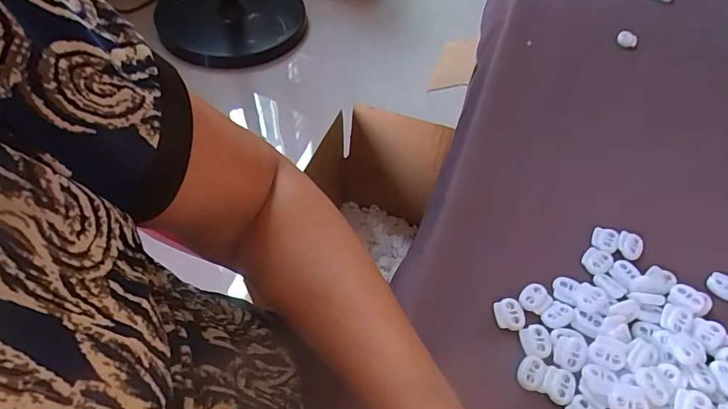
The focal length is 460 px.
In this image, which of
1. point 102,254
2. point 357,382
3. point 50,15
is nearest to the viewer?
point 50,15

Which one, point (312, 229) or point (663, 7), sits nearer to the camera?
point (312, 229)

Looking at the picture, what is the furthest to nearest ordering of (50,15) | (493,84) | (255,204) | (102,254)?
(493,84), (255,204), (102,254), (50,15)

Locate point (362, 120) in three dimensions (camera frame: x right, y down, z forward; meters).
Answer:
(-0.002, -0.142, 0.793)

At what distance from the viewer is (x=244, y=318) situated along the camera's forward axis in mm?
335

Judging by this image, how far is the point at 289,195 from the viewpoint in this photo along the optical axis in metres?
0.309

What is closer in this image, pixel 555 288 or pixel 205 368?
pixel 205 368

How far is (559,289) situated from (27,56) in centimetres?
31.8

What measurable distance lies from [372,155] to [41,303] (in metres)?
0.689

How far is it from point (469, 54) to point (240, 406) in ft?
3.160

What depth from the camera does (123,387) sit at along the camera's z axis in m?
0.177

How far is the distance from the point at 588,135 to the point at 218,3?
3.904 feet

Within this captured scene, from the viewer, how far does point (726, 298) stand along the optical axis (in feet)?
1.061

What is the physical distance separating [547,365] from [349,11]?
5.141ft

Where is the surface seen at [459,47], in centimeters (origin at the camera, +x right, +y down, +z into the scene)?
(21.7, -35.1, 105.2)

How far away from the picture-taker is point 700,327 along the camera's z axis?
0.973 feet

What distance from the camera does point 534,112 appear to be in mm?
517

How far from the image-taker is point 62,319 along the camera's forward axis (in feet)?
0.544

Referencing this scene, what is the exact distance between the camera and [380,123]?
784mm

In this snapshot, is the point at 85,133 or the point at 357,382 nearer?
the point at 85,133

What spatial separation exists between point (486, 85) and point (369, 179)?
0.403m

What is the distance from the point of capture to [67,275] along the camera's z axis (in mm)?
175

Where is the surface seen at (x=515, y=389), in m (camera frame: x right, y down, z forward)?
(0.096, 0.117, 0.282)
